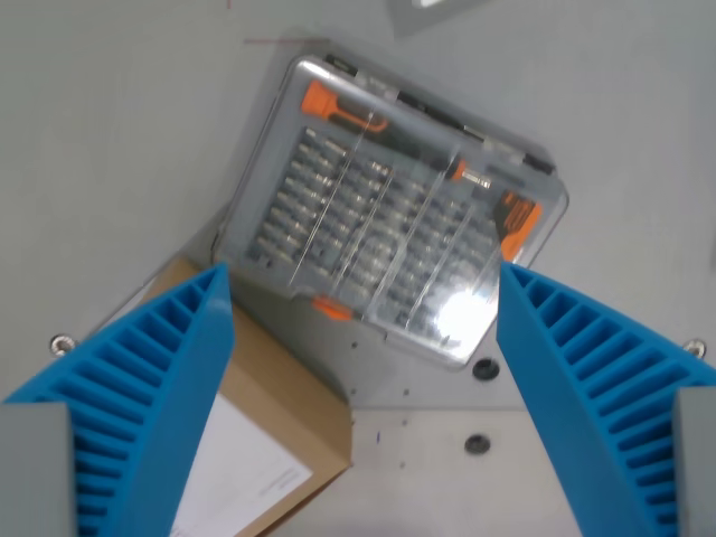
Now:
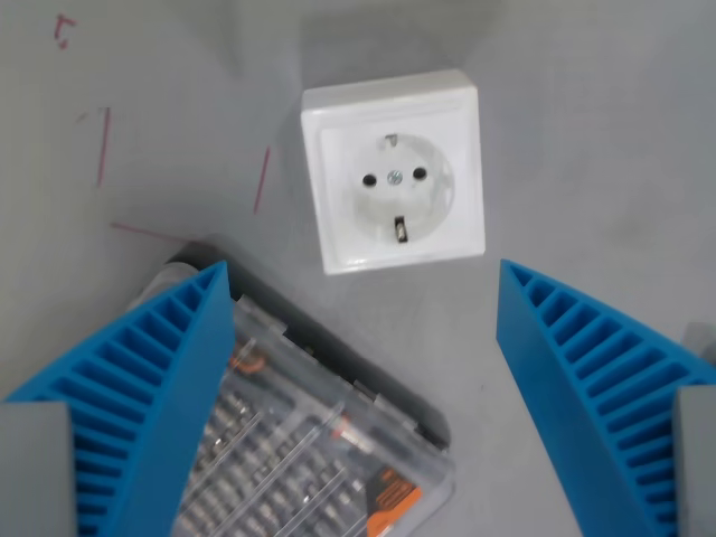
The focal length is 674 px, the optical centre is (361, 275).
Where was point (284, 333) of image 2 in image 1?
[398, 97]
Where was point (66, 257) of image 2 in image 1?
[216, 78]
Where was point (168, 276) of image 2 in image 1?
[302, 68]
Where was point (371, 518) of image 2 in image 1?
[504, 242]
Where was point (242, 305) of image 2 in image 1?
[359, 79]
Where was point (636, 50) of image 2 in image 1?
out of view
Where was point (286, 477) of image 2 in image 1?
[424, 224]
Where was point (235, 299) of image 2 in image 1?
[353, 74]
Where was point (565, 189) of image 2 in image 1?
out of view
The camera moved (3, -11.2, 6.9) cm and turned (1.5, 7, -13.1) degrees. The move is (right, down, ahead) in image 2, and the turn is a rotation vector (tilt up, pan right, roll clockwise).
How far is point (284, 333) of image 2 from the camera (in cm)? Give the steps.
In image 1: (398, 97)
Lens distortion: small
Without the rotation = (398, 97) rotated by (-1.5, -7, 13.1) degrees = (353, 120)
Parallax in y = 120 − 333 = -213 px
Pixels from centre = 120 − 275 = -155 px
Depth = (focal length × move down − pixels from centre × move ahead) ÷ parallax = (674 × (-11.2) − (-155) × 6.9) ÷ (-213) = (-7548.8 − (-1069.5)) ÷ (-213) = -6479.3 ÷ (-213) = 30.4 cm
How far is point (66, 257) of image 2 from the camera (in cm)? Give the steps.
In image 1: (216, 78)
Lens distortion: small
Without the rotation = (216, 78) rotated by (-1.5, -7, 13.1) degrees = (178, 54)
Parallax in y = 54 − 257 = -203 px
Pixels from centre = 54 − 275 = -221 px
Depth = (focal length × move down − pixels from centre × move ahead) ÷ parallax = (674 × (-11.2) − (-221) × 6.9) ÷ (-203) = (-7548.8 − (-1524.9)) ÷ (-203) = -6023.9 ÷ (-203) = 29.7 cm
